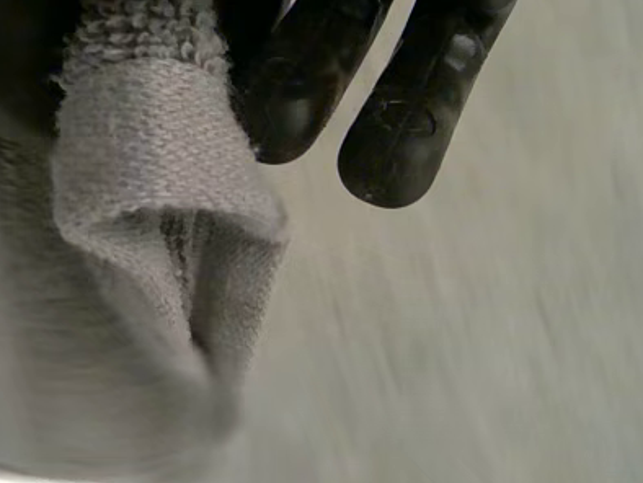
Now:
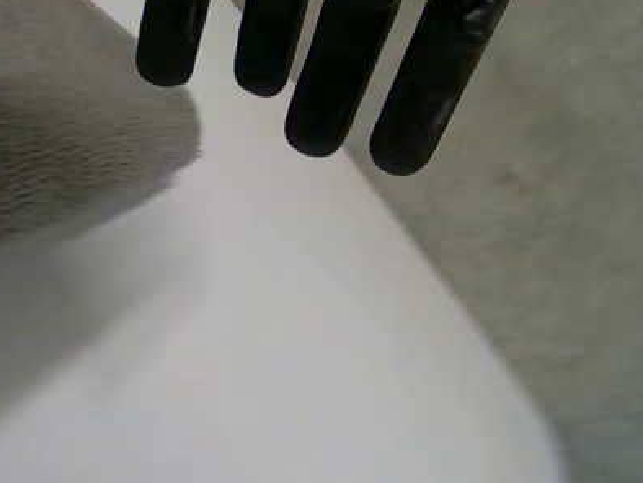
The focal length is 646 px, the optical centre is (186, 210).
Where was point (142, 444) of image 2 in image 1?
out of view
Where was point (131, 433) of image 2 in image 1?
out of view
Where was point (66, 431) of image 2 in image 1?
out of view
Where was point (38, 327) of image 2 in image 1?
out of view
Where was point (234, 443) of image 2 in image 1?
out of view
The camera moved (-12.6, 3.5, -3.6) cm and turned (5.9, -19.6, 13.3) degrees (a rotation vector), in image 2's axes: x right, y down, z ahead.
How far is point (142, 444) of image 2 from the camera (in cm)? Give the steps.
Match in image 1: out of view, so can't triangulate
Depth by eye ≈ 21.8 cm
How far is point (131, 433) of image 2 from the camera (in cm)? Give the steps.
Match in image 1: out of view, so can't triangulate
Depth by eye ≈ 21.7 cm
